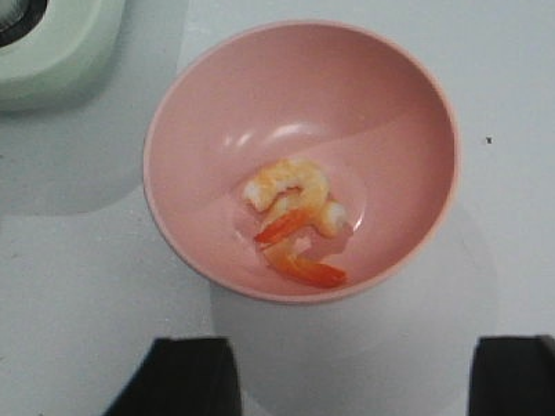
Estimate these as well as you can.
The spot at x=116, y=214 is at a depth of 353 mm.
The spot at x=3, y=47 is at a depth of 326 mm.
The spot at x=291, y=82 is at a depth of 332 mm.
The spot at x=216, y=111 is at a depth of 324 mm.
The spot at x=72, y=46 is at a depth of 325 mm.
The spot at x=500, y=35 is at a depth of 371 mm.
